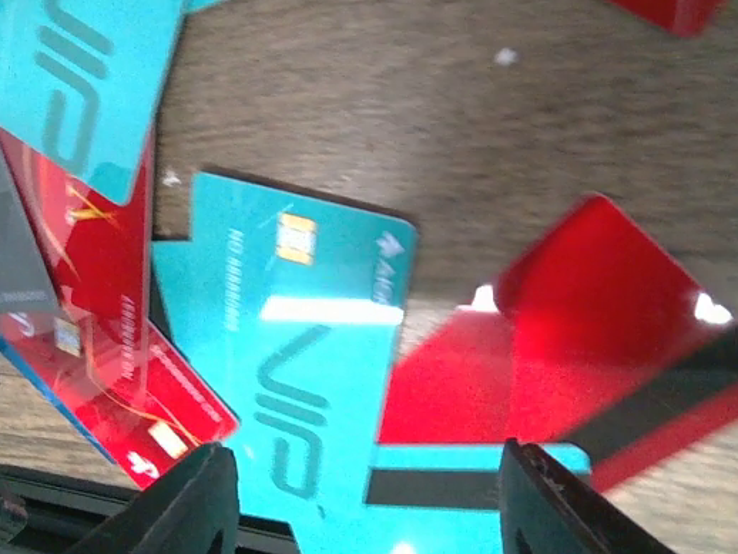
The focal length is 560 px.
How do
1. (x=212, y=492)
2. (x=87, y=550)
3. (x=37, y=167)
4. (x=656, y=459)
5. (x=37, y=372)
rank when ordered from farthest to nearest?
(x=37, y=372)
(x=37, y=167)
(x=656, y=459)
(x=212, y=492)
(x=87, y=550)

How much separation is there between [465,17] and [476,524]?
0.384ft

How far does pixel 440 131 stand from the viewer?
0.108 metres

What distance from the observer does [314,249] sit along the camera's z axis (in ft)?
0.414

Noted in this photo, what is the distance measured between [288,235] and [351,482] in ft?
0.225

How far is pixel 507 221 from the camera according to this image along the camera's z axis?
111 mm

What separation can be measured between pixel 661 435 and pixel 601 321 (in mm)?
28

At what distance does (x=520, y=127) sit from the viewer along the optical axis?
0.339 feet

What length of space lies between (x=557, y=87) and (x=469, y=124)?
0.017 m

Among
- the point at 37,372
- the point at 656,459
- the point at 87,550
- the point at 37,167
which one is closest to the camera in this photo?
the point at 87,550

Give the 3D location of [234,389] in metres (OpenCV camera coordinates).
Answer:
(-0.036, 0.030, 0.149)

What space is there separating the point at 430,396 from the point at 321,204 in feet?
0.169

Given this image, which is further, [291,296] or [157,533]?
[291,296]

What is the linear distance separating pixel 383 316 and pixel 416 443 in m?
0.035

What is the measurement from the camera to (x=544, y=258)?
111 millimetres

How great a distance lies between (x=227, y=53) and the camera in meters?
0.117

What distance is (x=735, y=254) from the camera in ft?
0.325

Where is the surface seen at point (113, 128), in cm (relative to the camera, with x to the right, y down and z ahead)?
(-6.1, -3.5, 13.0)

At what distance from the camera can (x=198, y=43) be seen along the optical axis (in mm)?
118

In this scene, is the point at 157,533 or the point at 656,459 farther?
the point at 656,459

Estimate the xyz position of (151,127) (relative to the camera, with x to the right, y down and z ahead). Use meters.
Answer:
(-0.050, -0.035, 0.127)

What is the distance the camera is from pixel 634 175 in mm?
100

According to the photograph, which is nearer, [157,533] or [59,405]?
[157,533]
